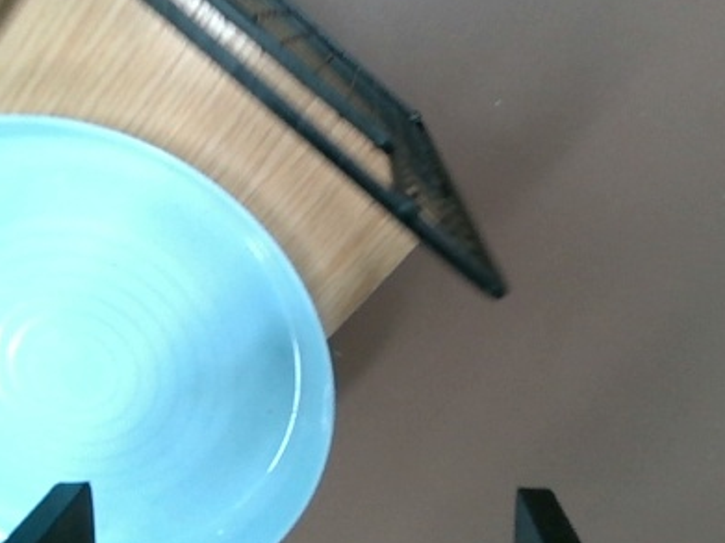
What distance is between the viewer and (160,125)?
0.228 metres

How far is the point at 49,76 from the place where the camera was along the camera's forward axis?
0.223 meters

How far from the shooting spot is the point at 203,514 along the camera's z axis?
269mm

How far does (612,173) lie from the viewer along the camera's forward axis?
1.287ft

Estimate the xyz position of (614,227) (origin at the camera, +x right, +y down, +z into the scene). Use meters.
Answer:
(0.142, -0.025, 0.403)

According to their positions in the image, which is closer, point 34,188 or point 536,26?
point 34,188

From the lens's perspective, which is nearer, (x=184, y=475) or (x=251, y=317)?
(x=251, y=317)

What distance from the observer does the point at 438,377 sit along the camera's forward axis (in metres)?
0.436

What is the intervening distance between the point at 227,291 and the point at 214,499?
84 millimetres

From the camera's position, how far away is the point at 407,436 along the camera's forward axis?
1.479 feet

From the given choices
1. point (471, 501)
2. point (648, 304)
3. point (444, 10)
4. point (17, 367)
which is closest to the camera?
point (17, 367)

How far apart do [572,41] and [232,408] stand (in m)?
0.255

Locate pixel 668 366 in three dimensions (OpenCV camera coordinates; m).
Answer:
(0.184, 0.057, 0.432)

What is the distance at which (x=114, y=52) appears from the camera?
0.723 ft

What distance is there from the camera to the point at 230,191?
235mm

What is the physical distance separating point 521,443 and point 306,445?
0.239 m

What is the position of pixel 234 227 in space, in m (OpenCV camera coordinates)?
(-0.040, -0.014, 0.225)

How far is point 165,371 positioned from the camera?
9.79 inches

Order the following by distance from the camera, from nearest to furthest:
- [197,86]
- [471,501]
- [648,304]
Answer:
[197,86] → [648,304] → [471,501]

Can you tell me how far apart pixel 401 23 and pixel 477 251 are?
23.8 cm

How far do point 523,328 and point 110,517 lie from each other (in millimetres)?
251

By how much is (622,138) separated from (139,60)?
26.6cm

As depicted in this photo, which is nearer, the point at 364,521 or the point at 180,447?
the point at 180,447
